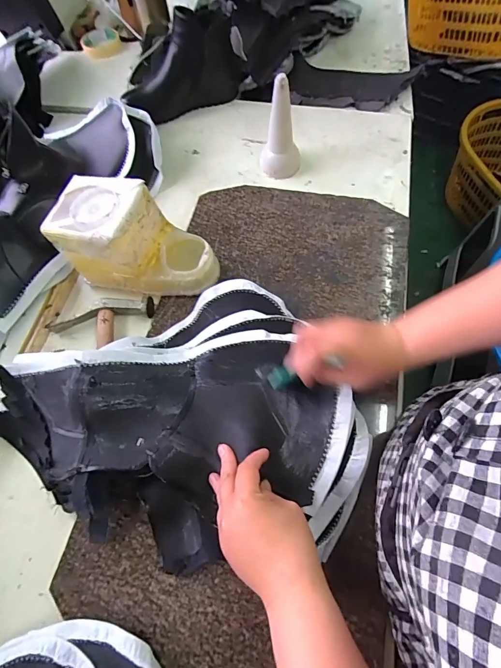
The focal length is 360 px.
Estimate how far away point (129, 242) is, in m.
0.451
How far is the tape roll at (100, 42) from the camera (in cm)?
85.3
